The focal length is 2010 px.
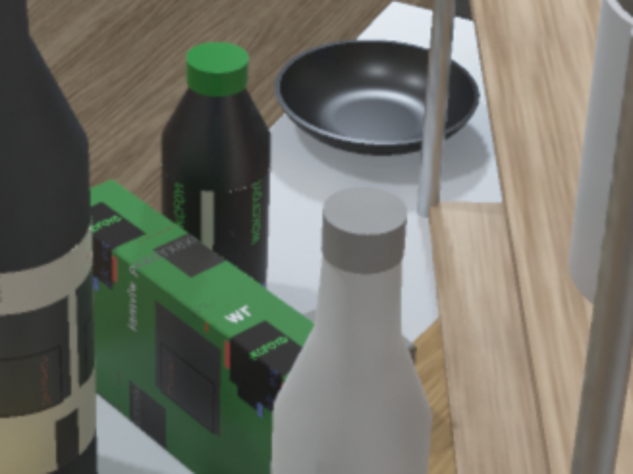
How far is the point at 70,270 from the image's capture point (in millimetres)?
826

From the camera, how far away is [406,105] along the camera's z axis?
1.21 m

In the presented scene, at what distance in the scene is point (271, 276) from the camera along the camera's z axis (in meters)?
1.07

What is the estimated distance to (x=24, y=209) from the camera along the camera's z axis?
0.79m

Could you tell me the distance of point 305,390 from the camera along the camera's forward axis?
739 millimetres

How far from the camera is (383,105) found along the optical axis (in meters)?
1.21

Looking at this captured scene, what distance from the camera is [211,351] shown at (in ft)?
2.90
